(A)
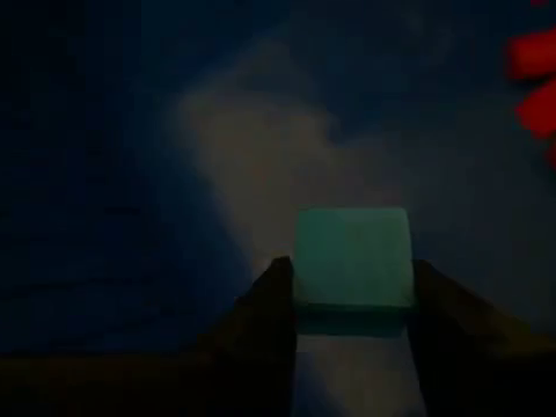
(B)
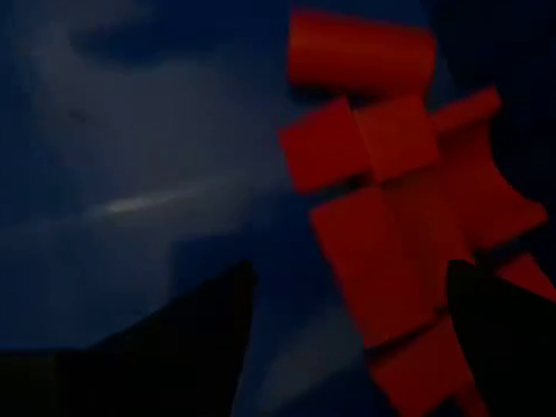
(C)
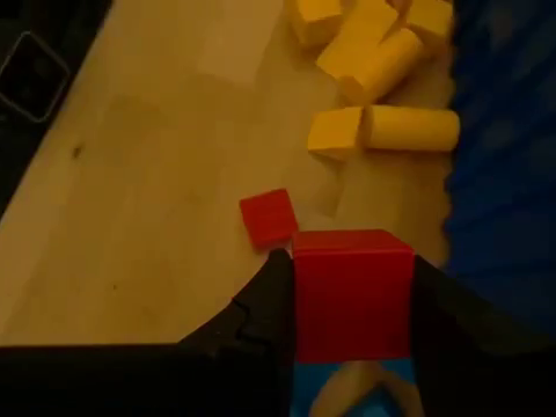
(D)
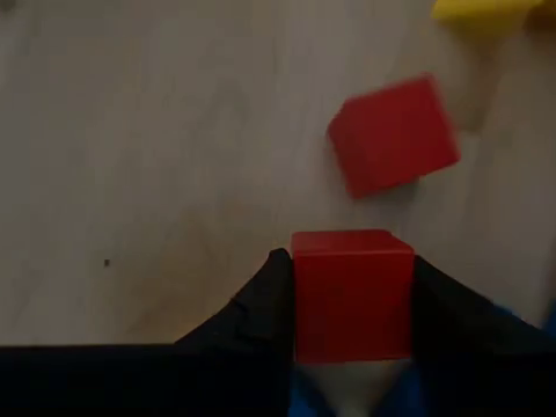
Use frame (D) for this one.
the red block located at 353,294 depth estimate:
3.6 inches
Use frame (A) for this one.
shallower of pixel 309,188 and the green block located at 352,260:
the green block located at 352,260
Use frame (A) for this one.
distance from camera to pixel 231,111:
13.2 inches
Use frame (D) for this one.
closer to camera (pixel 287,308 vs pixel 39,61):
pixel 287,308
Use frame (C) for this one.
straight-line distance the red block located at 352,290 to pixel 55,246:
8.8 inches
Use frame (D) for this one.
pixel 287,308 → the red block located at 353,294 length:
0.7 inches
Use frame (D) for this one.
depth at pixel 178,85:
5.5 inches
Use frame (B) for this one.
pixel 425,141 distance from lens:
5.9 inches
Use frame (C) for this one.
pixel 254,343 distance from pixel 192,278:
7.5 inches
